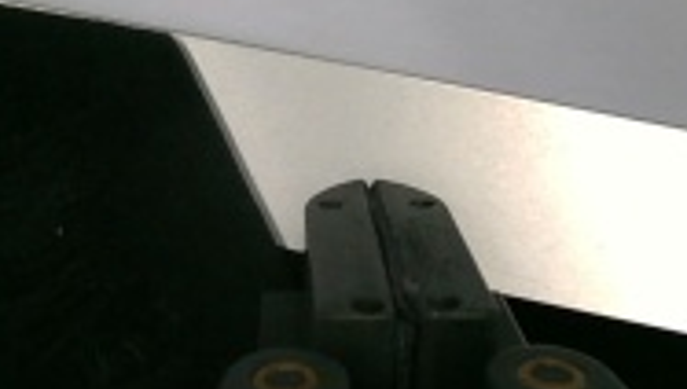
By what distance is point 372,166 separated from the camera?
0.122 metres

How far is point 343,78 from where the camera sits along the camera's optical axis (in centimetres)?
12.4

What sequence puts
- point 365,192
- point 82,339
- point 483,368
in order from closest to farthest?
point 483,368 < point 82,339 < point 365,192

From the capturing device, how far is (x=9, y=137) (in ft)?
0.325

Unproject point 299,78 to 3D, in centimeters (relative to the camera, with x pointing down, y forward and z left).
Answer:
(-1.8, 12.4, 0.7)

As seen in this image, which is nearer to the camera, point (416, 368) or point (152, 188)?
point (416, 368)

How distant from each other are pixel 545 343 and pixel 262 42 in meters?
0.062

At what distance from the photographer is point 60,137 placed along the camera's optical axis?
99 millimetres

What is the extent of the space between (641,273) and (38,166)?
0.085m

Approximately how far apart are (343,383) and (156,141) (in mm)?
44

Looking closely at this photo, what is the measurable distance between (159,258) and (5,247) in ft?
0.064

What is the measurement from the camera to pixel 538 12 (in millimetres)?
125

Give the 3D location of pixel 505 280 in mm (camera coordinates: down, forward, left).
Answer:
(13, 119, -23)

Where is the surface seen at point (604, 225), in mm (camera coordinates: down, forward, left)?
(5, 120, -38)

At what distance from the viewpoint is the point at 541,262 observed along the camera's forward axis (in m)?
0.119

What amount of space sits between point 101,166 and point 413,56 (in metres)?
0.052

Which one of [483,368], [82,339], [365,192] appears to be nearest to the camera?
[483,368]

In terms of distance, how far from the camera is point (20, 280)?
0.314ft

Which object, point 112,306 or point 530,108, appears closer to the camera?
point 112,306

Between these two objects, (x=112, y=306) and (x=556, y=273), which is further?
(x=556, y=273)

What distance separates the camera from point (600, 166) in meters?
0.121

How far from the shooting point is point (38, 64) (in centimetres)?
10.2
